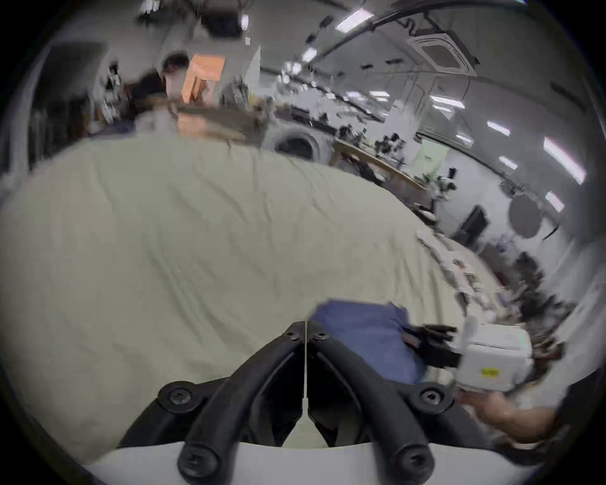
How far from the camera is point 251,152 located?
25.44 inches

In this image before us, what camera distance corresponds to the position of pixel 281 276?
0.254m

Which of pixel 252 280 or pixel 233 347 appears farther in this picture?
pixel 252 280

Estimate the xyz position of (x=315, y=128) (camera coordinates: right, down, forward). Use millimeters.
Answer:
(101, -976, 1325)

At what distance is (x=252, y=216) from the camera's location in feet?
1.065

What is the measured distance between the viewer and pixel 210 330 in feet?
0.521

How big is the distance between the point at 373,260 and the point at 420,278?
0.175m

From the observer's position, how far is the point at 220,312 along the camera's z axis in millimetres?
177

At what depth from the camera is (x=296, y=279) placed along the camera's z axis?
26.2 centimetres

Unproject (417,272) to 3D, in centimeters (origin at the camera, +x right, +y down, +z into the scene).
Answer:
(31.9, 8.4, 43.6)

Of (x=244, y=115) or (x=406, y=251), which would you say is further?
(x=244, y=115)

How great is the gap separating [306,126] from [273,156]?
862 millimetres

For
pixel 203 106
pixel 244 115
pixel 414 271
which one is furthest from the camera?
pixel 244 115

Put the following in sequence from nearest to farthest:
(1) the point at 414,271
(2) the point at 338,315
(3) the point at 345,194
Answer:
(2) the point at 338,315
(1) the point at 414,271
(3) the point at 345,194

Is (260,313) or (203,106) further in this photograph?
(203,106)

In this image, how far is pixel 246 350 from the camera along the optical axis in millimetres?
162

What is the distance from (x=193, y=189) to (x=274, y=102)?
1.270 m

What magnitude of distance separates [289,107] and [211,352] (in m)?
1.555

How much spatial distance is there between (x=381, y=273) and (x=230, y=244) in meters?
0.306

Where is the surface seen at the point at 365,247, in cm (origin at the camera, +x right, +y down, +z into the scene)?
(15.2, 1.0, 41.9)

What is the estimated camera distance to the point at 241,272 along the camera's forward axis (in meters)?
0.229

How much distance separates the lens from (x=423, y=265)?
0.492 metres

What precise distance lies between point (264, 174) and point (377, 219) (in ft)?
1.321
